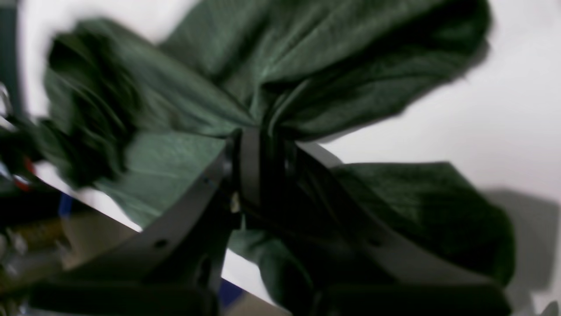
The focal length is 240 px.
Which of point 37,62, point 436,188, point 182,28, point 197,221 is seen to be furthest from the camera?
point 37,62

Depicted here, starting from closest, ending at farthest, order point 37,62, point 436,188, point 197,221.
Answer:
point 197,221, point 436,188, point 37,62

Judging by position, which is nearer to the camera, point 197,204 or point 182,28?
point 197,204

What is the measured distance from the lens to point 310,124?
11.9 cm

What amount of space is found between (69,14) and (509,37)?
44.1cm

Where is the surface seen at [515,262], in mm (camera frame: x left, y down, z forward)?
(-91, 40, 91)

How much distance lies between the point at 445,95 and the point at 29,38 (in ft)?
2.04

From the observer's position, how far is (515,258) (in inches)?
3.58

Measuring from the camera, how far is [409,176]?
4.07 inches

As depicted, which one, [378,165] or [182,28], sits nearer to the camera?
[378,165]

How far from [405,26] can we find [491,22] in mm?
32

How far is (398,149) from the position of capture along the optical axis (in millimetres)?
107

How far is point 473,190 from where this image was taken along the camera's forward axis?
0.09 meters

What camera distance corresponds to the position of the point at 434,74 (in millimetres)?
93

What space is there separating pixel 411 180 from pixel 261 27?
4.15 inches

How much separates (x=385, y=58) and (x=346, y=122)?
0.03 metres

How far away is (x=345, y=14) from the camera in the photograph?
0.10m

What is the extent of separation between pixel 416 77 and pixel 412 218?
59 millimetres

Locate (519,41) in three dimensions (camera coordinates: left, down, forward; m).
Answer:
(-0.086, -0.042, 0.084)

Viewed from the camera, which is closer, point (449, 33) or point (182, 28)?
point (449, 33)

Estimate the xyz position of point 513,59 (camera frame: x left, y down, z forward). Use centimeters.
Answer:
(-8.5, -3.6, 8.6)

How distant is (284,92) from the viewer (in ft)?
0.39

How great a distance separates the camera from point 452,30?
0.09 m
